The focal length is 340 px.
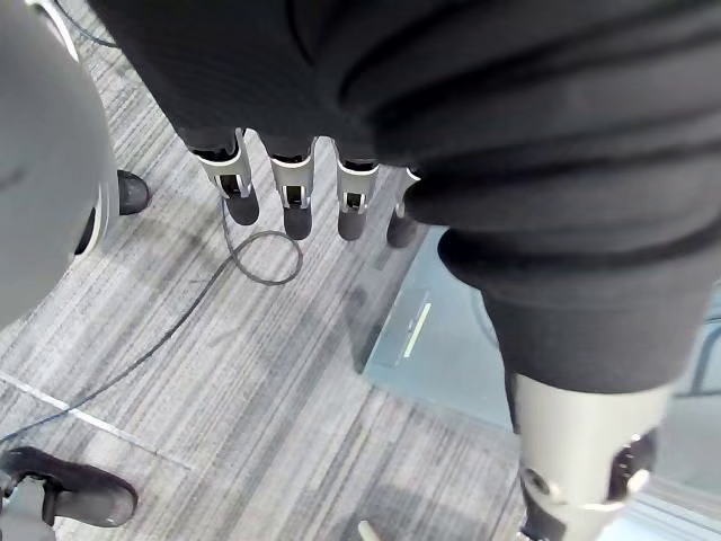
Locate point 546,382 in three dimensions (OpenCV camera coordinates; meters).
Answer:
(0.037, 0.021, 0.071)

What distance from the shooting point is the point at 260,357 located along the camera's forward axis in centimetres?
58.5

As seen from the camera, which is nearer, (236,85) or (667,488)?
(236,85)

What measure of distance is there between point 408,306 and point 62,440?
552 millimetres

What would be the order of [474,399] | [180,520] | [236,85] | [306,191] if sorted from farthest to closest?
[180,520], [474,399], [306,191], [236,85]

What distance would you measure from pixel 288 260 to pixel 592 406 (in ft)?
1.91

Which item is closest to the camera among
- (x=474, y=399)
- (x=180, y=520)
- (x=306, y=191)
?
(x=306, y=191)

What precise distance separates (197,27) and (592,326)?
0.274 feet

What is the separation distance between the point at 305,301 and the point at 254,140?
30.2 centimetres

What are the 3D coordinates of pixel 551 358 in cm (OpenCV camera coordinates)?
(3.4, 1.4, 6.3)

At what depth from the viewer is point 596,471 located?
0.08 m

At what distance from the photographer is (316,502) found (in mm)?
603

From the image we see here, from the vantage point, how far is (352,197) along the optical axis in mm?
152

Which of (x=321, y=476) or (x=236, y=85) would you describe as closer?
(x=236, y=85)

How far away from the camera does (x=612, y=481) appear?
83 millimetres

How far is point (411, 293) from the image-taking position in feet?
2.01

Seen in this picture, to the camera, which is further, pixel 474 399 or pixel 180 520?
pixel 180 520

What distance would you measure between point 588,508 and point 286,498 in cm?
62.5

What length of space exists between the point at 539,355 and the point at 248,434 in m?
0.61

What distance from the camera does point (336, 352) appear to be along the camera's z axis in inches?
24.95

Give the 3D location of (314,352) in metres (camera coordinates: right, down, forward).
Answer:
(-0.103, 0.129, 0.619)

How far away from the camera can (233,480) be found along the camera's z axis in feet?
1.83

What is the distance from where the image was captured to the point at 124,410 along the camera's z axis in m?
0.51
